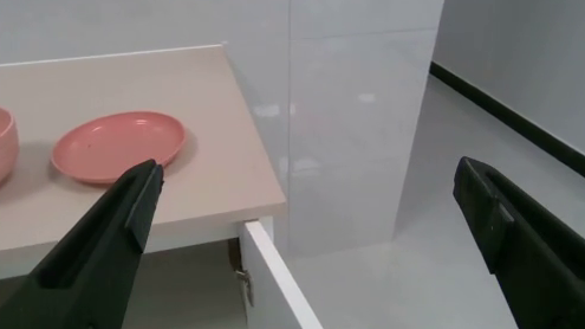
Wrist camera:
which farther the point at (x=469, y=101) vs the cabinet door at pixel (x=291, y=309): The point at (x=469, y=101).
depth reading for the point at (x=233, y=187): 0.45m.
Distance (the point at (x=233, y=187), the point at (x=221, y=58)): 0.38m.
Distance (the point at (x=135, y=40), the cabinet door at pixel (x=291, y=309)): 0.76m.
